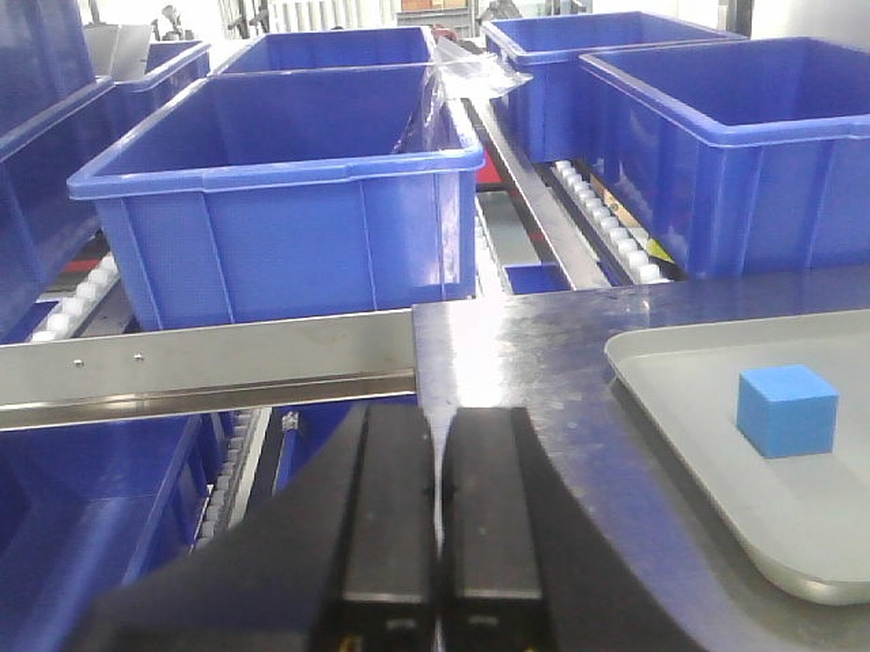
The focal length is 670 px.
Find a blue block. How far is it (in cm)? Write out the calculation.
Pixel: (786, 404)
Edge pixels: (787, 366), (787, 455)
Size in the image = 455 - 366 = 89 px
True size ≈ 4.8 cm
Distance from the camera = focal length · true size / size in the image = 670 · 4.8 / 89 = 36.1 cm
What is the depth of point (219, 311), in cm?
63.7
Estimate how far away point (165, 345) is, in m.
0.64
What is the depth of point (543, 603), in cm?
7.1
